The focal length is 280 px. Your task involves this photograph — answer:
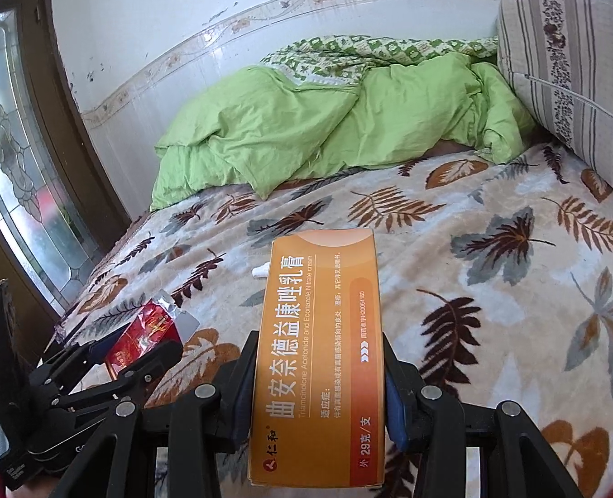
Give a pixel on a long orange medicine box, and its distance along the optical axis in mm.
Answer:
(321,360), 91 mm

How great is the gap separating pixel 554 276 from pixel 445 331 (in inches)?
6.15

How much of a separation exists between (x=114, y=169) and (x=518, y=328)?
1459mm

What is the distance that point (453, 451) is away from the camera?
4.7 cm

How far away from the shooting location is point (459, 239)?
0.317 metres

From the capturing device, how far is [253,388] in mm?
87

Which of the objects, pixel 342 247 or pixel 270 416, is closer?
pixel 270 416

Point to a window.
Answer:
(17,170)

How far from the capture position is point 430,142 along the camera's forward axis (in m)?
0.552

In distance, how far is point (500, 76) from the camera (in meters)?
0.448

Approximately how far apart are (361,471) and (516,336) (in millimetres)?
206

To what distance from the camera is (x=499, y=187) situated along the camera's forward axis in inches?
14.49

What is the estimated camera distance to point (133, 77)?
833 millimetres

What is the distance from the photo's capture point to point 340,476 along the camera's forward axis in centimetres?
6.6

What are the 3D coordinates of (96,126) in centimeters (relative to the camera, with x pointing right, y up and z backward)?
(-97.7, 58.2, -92.3)

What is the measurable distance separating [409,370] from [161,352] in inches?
6.13

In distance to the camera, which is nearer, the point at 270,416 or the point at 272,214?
the point at 270,416

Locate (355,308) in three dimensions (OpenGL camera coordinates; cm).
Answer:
(1.8, -2.2, -10.1)

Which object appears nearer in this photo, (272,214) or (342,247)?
(342,247)
